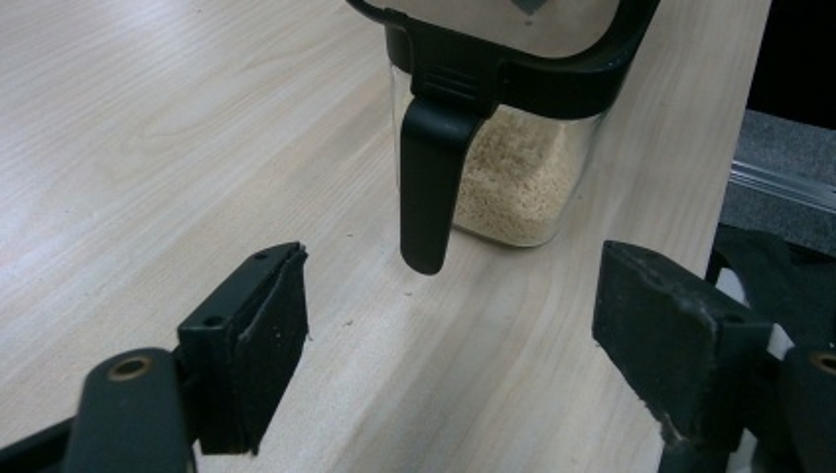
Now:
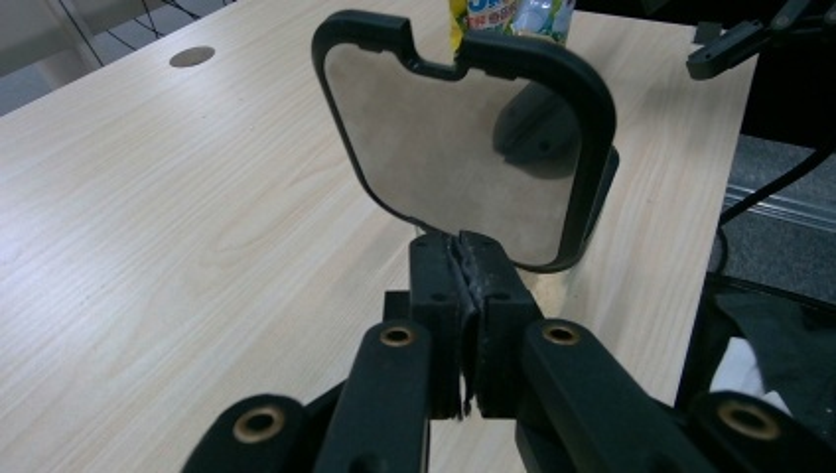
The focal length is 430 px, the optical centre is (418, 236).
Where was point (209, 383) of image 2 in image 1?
[120, 281]
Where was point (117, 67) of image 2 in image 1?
out of view
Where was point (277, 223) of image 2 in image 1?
[221, 109]
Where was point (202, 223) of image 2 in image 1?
[127, 106]
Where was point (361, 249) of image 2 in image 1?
[324, 140]
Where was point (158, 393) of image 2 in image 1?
[49, 291]
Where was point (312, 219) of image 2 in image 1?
[266, 107]
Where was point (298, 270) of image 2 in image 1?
[245, 160]
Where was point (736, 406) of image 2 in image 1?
on the gripper
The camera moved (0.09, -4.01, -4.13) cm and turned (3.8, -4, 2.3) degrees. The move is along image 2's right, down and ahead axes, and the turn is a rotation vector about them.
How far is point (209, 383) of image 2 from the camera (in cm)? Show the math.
In image 1: (120, 281)
Lens distortion: small
With the camera's turn undone = (120, 281) rotated by (-3.8, 4, -2.3) degrees = (162, 318)
Disparity in y = 318 - 383 = -65 px
Pixels from centre = 318 - 236 = 82 px
Depth = (focal length * move down - pixels from centre * move ahead) / disparity = (430 * (-4.01) - 82 * (-4.13)) / (-65) = (-1724.3 - (-338.66)) / (-65) = -1385.64 / (-65) = 21.3 cm
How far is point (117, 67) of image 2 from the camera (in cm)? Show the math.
In image 1: out of view, so can't triangulate
Depth: about 45.5 cm
